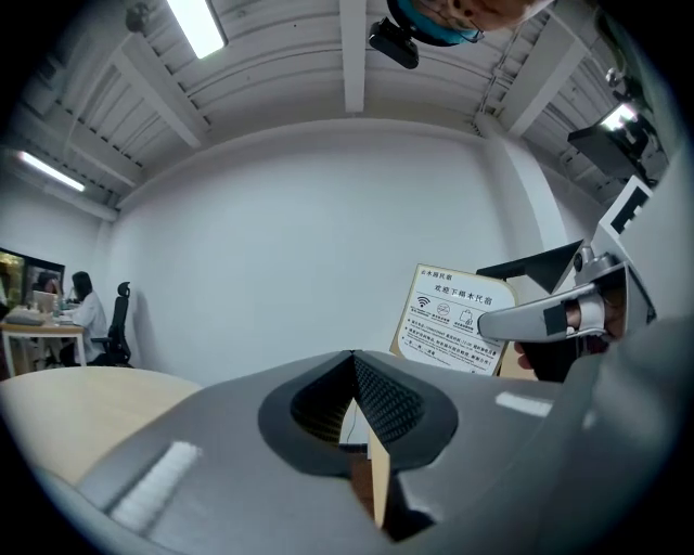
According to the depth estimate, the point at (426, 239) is 991 millimeters from the camera.
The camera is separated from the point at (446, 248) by 977 millimeters.
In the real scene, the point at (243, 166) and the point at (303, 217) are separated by 842 millimeters, point to point.
